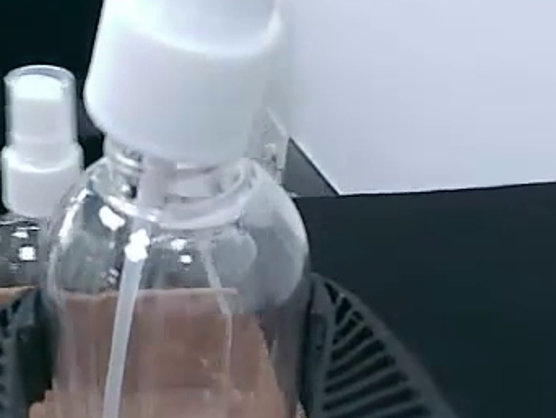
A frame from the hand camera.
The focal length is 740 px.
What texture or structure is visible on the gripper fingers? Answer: The gripper fingers have a series of slanted ribs with open gaps between them.
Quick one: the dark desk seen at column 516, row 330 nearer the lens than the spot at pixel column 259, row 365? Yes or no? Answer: No.
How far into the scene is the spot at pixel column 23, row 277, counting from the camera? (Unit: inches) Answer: 9.0
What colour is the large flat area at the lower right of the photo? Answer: Black or very dark grey
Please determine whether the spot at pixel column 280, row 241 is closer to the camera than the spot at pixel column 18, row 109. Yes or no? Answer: Yes.
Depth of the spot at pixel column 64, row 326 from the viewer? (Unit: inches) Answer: 4.6
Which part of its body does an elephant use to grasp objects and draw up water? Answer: An elephant uses its trunk to grasp objects and draw up water.
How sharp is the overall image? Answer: Somewhat soft and blurry
